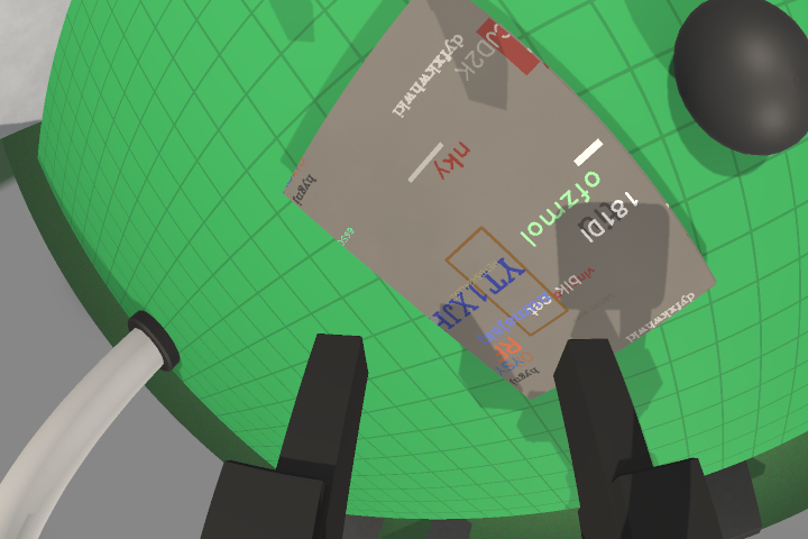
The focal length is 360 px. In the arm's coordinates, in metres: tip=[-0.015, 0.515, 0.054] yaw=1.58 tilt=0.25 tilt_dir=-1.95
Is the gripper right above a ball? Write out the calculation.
Ball: pixel (747, 75)
Where the gripper would land: (492, 240)
Offset right in the picture ≈ 0.083 m
Offset up in the picture ≈ 0.097 m
Picture right, in the arm's axes = (cos(yaw), sin(yaw)) = (cos(1.58), sin(1.58)) = (-0.009, 1.000)
Picture up, in the arm's axes = (-sin(yaw), cos(yaw)) = (-1.000, -0.009)
Move = offset right * picture right + offset up * picture up = 0.083 * (-0.009, 1.000) + 0.097 * (-1.000, -0.009) = (-0.098, 0.082) m
New position = tip + move = (-0.015, 0.515) + (-0.098, 0.082) = (-0.113, 0.597) m
Distance to move = sqrt((-0.098)^2 + 0.082^2) = 0.128 m
Lined up (within 0.02 m)? 0.128 >= 0.02, so no
